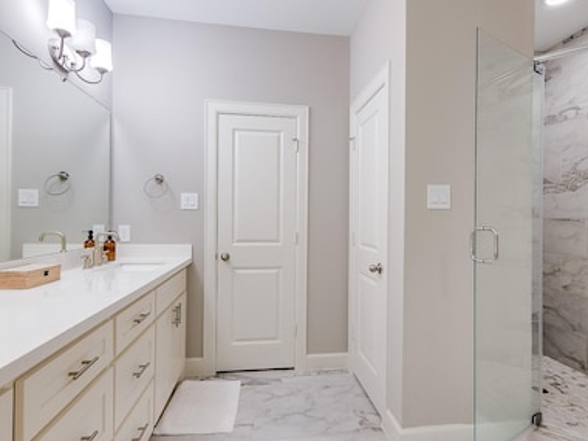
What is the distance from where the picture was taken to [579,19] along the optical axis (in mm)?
2623

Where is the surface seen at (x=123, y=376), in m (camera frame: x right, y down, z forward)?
(-0.62, 0.59, 1.66)

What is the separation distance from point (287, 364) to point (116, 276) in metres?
1.48

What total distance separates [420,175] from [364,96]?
0.94 meters

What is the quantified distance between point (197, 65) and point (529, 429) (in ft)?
10.3

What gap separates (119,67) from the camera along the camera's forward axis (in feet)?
10.4

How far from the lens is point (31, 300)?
1.64 metres

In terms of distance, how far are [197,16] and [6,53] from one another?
140 cm

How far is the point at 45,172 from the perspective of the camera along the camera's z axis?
235cm

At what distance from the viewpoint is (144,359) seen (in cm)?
195

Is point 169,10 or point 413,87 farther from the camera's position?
point 169,10

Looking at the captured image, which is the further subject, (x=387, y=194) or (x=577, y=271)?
(x=577, y=271)

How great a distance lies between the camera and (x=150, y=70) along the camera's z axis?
3.14 meters

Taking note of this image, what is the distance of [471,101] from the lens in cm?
194

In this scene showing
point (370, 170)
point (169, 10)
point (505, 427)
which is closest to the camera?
point (505, 427)

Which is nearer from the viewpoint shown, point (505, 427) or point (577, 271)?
point (505, 427)

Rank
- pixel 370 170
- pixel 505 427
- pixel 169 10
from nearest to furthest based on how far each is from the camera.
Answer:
1. pixel 505 427
2. pixel 370 170
3. pixel 169 10

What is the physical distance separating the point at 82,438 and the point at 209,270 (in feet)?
6.07

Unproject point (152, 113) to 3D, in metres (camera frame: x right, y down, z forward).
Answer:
(-0.97, -0.76, 3.14)

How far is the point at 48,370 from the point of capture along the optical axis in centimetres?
113

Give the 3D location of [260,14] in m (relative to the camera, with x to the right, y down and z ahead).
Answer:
(-0.20, -1.43, 2.96)

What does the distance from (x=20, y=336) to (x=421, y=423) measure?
1.67 metres

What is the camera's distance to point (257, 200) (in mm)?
3179
